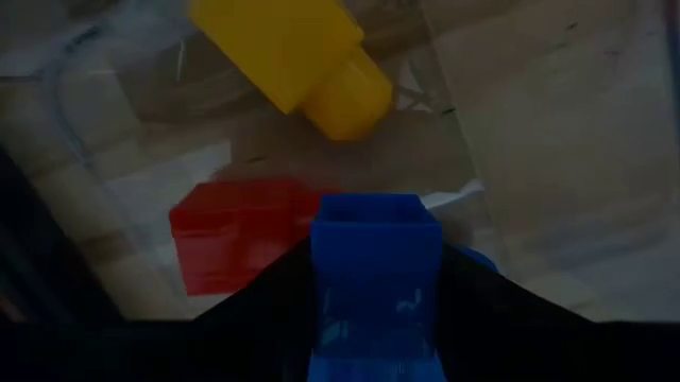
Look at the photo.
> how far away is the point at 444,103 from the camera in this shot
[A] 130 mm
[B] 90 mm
A
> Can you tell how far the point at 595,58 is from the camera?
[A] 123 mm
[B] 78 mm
A
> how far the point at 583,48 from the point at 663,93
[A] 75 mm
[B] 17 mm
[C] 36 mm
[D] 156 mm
C
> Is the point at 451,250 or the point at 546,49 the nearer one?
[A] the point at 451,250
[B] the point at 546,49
A
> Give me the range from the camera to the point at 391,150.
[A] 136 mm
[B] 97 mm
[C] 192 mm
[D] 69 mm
A
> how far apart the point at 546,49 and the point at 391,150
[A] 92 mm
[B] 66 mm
B
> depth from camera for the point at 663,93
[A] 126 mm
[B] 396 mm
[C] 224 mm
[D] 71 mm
A
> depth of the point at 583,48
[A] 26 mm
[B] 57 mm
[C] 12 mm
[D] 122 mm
D
